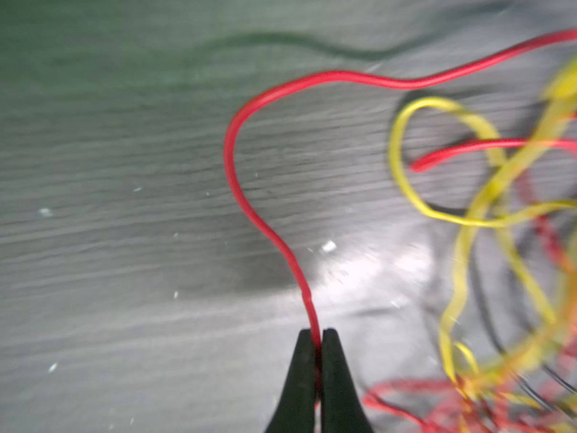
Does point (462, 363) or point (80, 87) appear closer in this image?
point (80, 87)

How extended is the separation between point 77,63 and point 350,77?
0.09 meters

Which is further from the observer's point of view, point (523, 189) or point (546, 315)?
point (546, 315)

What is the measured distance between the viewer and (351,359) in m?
0.12

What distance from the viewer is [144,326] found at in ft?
0.38

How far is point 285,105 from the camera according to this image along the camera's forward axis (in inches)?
3.52

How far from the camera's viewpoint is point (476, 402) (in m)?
0.13

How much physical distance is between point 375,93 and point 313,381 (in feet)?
0.31

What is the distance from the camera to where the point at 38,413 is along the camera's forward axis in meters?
0.13

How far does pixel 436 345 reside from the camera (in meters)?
0.12

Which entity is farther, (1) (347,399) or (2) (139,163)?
(2) (139,163)

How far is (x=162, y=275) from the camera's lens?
11.0cm

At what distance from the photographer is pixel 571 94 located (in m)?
0.09

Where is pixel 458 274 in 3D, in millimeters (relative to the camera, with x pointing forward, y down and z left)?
(111, 27, -84)

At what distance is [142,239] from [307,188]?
0.07 meters

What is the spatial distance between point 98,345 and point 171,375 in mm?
34

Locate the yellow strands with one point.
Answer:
(396, 153)

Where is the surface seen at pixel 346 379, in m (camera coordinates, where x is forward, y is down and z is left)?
(0.069, 0.044, -0.017)

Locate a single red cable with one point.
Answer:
[230, 149]
